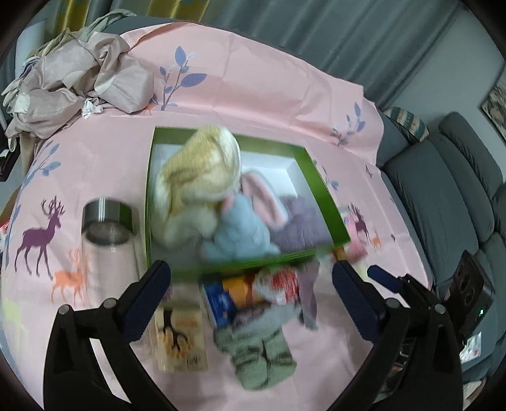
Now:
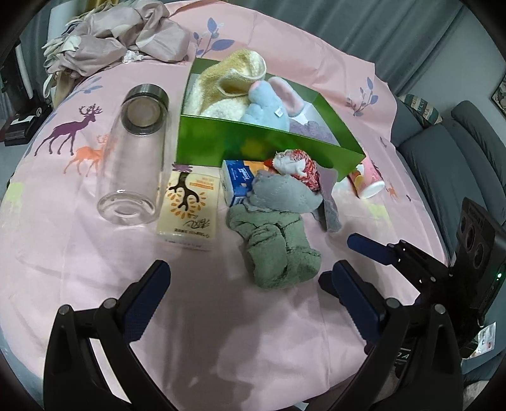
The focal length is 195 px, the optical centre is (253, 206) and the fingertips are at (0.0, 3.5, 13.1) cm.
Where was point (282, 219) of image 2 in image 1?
[263, 337]
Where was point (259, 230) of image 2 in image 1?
[243, 353]
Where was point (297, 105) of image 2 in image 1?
[279, 217]
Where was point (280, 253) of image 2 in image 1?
[262, 373]
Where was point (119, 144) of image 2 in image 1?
[93, 262]
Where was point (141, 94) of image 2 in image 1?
[99, 221]
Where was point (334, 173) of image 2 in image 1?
[317, 266]
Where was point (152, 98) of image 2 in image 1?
[113, 223]
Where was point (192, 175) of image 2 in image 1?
[175, 313]
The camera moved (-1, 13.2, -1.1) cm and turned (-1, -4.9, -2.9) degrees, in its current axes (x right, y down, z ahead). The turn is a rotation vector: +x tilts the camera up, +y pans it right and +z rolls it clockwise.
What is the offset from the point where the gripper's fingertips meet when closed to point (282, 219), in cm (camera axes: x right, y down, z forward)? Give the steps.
In image 1: (263, 337)
Lens distortion: too large to triangulate
Depth ≈ 19.0 cm
Right of the camera = (x − centre x) × depth ÷ focal length = (282 − 253) × 19.0 ÷ 195 = 2.8 cm
Down from the camera = (y − centre y) × depth ÷ focal length = (219 − 206) × 19.0 ÷ 195 = 1.3 cm
Offset = (right, down, depth) − fingertips = (2.8, 1.3, 19.0) − (0.0, 3.5, 13.1) = (2.8, -2.2, 5.9) cm
Would the fingertips close on that exact spot? no
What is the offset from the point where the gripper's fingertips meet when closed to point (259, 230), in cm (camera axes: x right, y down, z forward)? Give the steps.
In image 1: (243, 353)
Lens distortion: too large to triangulate
Depth ≈ 17.9 cm
Right of the camera = (x − centre x) × depth ÷ focal length = (259 − 253) × 17.9 ÷ 195 = 0.6 cm
Down from the camera = (y − centre y) × depth ÷ focal length = (230 − 206) × 17.9 ÷ 195 = 2.2 cm
Offset = (right, down, depth) − fingertips = (0.6, 2.2, 17.9) − (0.0, 3.5, 13.1) = (0.6, -1.3, 4.8) cm
Would the fingertips close on that exact spot? no
